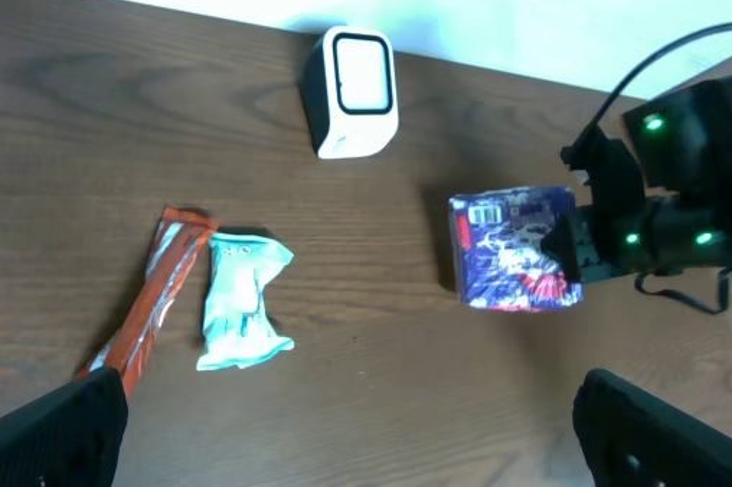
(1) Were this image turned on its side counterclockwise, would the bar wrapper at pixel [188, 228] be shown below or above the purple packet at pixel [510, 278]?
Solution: below
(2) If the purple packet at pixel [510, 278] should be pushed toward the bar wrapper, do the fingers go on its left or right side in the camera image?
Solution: right
